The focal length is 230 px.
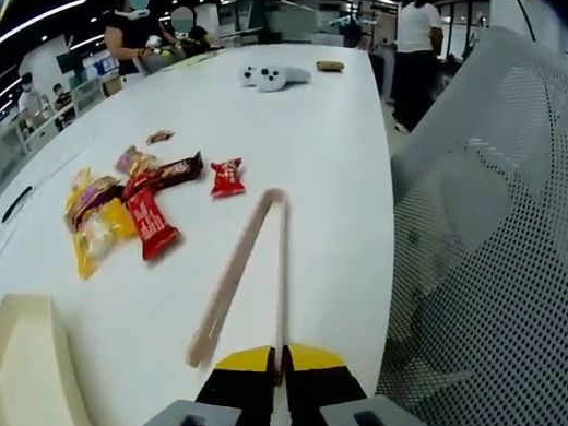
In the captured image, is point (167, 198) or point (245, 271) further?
point (167, 198)

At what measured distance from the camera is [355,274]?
0.15 m

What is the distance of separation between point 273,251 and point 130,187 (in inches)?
6.73

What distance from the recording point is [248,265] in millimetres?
153

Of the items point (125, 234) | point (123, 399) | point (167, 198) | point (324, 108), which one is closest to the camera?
point (123, 399)

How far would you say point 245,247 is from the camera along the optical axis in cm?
16.3

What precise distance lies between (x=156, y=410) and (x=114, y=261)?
12.7 centimetres

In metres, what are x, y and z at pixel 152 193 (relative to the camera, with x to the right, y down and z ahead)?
(-0.134, -0.022, 0.210)

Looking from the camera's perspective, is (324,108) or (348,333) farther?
(324,108)

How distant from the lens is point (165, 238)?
16.1cm

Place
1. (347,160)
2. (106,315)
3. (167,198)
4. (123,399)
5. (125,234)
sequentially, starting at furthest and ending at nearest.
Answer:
1. (347,160)
2. (167,198)
3. (125,234)
4. (106,315)
5. (123,399)

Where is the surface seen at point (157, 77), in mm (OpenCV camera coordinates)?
(-591, -679, 858)

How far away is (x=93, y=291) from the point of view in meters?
0.14

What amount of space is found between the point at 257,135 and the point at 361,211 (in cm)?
16.7

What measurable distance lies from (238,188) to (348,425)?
0.19 meters

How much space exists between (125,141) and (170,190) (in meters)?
0.23

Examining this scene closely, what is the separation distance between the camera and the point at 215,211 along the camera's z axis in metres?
0.19

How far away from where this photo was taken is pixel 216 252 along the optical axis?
161mm

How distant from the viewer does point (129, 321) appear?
0.12 meters

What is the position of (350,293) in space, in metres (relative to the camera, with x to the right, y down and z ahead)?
(0.042, 0.050, 0.136)

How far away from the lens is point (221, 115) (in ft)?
1.13

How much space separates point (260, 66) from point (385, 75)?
9.250 ft

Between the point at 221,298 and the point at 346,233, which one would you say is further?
the point at 346,233
